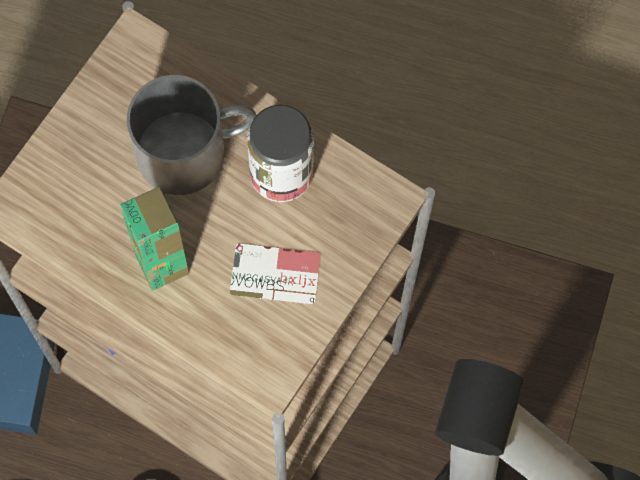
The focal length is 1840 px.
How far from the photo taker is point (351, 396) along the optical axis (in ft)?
8.26

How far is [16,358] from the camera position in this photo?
2.48 metres

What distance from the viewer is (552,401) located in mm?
2537

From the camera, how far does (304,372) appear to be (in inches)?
71.78

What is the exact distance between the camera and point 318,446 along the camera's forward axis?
2498mm

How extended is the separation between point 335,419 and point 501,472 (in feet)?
0.87

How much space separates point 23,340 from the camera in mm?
2484

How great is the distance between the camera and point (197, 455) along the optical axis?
249.3 centimetres

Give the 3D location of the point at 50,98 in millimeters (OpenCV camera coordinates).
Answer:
(-484, -254, 3302)

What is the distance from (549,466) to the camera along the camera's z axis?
6.462 feet

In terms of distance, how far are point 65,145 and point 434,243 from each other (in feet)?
2.74

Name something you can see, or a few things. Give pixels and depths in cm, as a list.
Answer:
- mug (180, 132): 188.9 cm
- jar (280, 153): 175.9 cm

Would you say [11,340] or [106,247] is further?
[11,340]

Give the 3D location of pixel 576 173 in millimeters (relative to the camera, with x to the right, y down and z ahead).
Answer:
(457, -118, 3271)

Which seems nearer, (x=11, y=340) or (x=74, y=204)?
(x=74, y=204)

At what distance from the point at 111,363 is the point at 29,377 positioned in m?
0.22

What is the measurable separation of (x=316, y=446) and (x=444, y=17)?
3.680 ft

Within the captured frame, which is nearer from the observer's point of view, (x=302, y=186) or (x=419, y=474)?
(x=302, y=186)
